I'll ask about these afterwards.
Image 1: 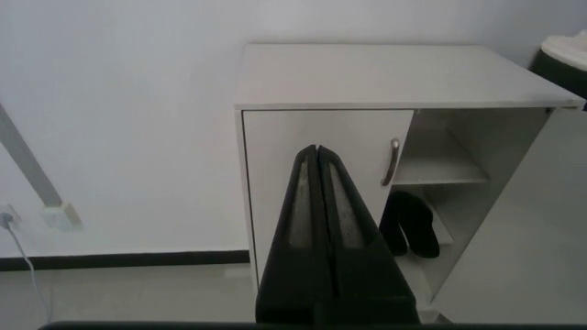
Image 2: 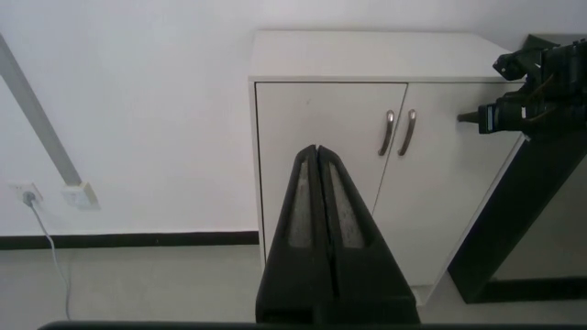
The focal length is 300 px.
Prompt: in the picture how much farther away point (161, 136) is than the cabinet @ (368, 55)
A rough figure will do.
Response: Approximately 28 centimeters.

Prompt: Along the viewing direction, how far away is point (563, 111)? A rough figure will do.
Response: Approximately 36 centimeters.

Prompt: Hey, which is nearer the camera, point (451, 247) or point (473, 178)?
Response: Point (473, 178).

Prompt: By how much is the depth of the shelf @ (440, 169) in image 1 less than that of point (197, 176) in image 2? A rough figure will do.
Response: 28 centimeters.

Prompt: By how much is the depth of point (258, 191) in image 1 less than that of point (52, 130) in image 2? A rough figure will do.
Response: 30 centimeters.

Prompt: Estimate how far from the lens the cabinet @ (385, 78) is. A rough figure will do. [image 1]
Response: Approximately 46 centimeters.

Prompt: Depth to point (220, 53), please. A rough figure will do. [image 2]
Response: Approximately 67 centimeters.

